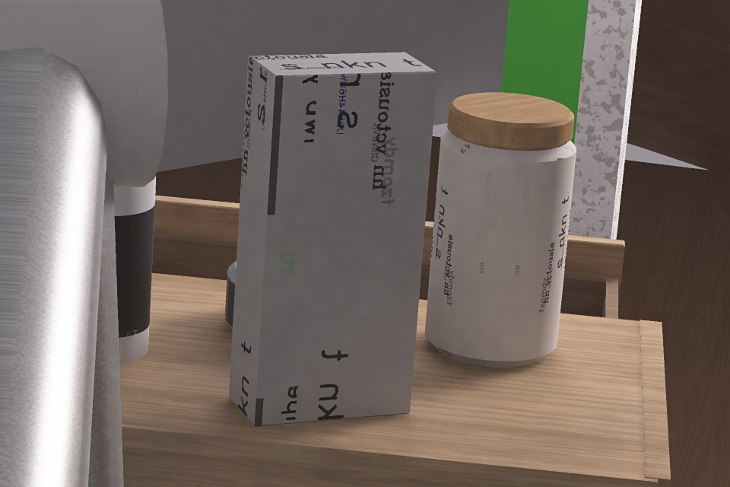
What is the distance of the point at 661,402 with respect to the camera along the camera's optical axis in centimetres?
128.0

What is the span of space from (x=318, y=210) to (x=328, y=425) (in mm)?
113

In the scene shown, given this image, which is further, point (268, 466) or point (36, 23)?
point (268, 466)

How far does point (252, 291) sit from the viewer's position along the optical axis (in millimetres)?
1200

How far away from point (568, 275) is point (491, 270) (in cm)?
31.4

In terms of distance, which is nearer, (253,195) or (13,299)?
(13,299)

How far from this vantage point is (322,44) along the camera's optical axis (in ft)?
18.800

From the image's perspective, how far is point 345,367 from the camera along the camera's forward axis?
121.8 centimetres

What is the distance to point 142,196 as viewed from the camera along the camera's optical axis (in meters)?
1.257

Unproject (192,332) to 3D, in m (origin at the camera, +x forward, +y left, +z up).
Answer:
(1.332, 0.095, -0.049)

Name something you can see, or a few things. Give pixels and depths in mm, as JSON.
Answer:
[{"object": "box", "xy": [330, 235], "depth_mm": 1191}]

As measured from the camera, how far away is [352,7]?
576.3 centimetres

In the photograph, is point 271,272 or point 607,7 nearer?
point 271,272

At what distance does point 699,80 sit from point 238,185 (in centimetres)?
118.0

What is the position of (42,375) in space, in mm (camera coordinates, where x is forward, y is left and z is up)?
(865, 115, -47)

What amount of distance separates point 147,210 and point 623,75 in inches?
52.22

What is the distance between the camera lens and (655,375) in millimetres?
1318

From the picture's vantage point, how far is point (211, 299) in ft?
4.549
